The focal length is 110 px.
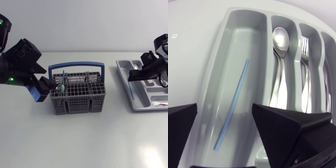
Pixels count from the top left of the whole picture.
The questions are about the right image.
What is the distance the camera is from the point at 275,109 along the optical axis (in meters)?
0.081

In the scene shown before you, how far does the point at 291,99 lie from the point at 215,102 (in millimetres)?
131

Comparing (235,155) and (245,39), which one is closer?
(235,155)

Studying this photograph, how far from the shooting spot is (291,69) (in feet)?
0.645

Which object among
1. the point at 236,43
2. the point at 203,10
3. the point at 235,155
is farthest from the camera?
the point at 203,10

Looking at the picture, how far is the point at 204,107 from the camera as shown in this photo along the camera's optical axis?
5.04 inches

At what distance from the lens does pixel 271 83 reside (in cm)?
14.3

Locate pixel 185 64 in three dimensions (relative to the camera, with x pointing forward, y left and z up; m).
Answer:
(0.191, 0.139, 0.042)

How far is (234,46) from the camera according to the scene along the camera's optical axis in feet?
0.708

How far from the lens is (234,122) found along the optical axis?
168mm

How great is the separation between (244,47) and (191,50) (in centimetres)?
12.2

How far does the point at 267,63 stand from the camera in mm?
151

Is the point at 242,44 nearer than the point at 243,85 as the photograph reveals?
No

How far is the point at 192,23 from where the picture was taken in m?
0.235

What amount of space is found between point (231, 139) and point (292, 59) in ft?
0.605

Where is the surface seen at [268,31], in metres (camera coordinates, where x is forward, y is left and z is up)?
(0.169, -0.033, 0.090)

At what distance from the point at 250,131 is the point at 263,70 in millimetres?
98

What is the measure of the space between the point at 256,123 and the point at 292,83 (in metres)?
0.117

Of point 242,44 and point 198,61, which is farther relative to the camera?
point 242,44

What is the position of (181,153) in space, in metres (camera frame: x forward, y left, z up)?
(0.058, 0.052, -0.059)

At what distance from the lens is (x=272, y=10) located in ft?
0.939

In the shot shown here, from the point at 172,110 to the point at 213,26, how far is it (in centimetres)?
24.9

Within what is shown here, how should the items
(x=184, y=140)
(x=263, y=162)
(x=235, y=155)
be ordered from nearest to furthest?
(x=184, y=140), (x=263, y=162), (x=235, y=155)
